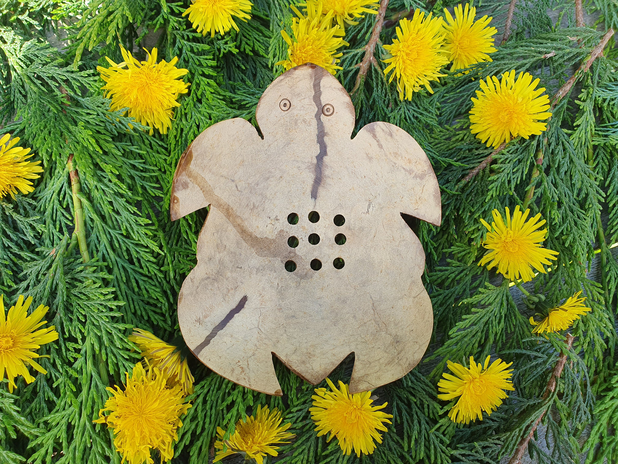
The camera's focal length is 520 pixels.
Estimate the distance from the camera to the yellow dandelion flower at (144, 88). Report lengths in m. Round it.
About 0.21 m.
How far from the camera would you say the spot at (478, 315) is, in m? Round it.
About 0.22 m.
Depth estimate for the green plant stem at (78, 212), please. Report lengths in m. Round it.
About 0.22 m.
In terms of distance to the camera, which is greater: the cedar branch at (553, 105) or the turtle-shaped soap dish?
The cedar branch.
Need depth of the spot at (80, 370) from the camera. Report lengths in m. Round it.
About 0.21 m.
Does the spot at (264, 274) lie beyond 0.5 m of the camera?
No.
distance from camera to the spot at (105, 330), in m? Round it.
About 0.21 m.
